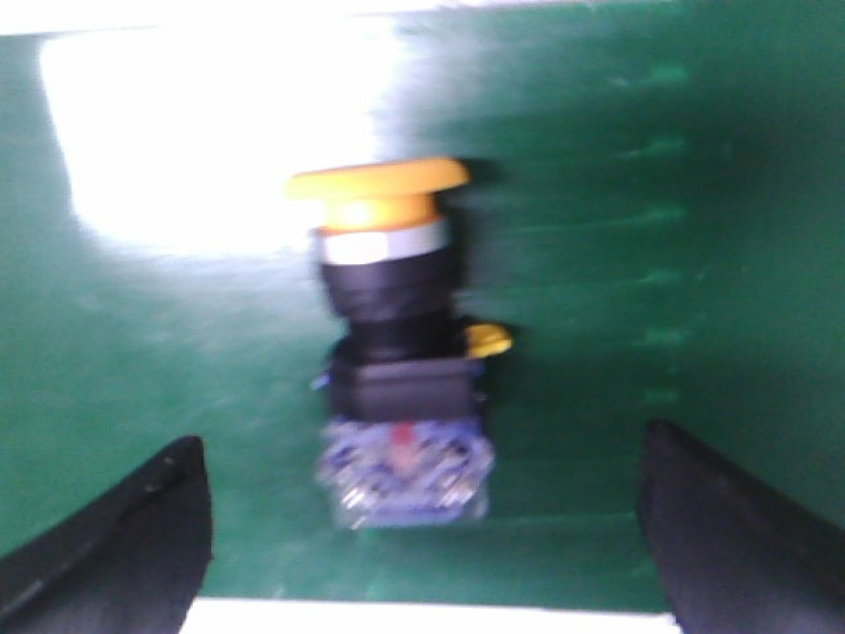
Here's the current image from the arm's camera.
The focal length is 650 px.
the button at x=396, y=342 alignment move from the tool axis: Left: 0.9 cm; up: 0.3 cm
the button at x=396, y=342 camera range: 16.4 cm
